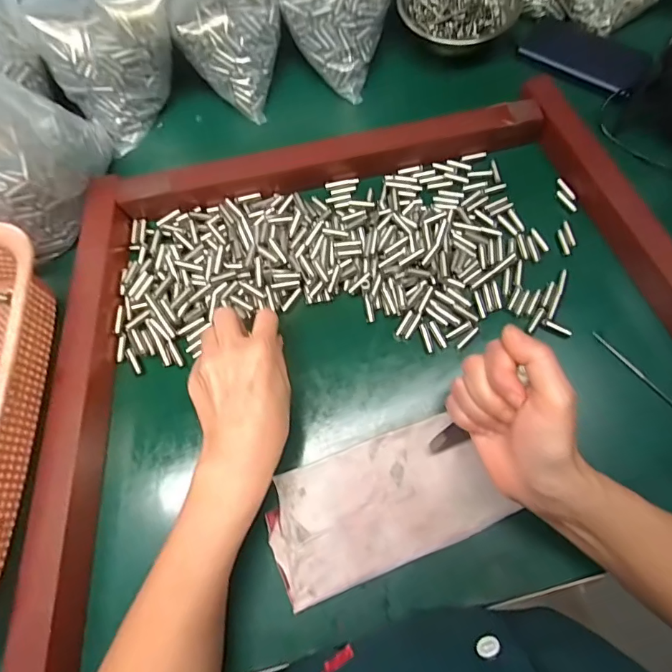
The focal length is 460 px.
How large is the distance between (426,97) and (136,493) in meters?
0.540

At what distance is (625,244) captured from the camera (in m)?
0.362

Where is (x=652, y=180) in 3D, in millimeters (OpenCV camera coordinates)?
(319, -157, 415)

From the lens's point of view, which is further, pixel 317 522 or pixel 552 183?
pixel 552 183

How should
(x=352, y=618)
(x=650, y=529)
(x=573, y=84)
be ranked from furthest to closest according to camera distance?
(x=573, y=84)
(x=352, y=618)
(x=650, y=529)

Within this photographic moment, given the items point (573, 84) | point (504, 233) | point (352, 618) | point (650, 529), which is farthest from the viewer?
point (573, 84)

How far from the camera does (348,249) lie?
0.395 metres

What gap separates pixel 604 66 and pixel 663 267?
26.9 centimetres

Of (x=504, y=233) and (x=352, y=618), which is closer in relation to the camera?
(x=352, y=618)

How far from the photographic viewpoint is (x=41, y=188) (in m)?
0.385

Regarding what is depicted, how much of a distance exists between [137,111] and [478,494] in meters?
0.484

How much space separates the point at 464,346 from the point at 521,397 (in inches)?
4.41

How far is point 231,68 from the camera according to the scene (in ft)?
1.446

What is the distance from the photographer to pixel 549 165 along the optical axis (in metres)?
0.415

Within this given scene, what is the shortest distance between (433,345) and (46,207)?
1.139ft

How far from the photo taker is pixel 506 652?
0.214 metres

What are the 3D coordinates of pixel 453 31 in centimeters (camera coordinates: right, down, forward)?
(12.5, -31.9, 43.1)

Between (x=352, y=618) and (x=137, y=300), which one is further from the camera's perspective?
(x=137, y=300)

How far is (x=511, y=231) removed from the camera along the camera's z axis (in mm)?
398

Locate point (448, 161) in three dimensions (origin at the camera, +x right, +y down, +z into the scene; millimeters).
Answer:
(115, -175, 427)

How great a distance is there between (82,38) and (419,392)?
1.408 feet

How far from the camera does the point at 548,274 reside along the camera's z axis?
0.386m

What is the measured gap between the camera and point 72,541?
347 millimetres
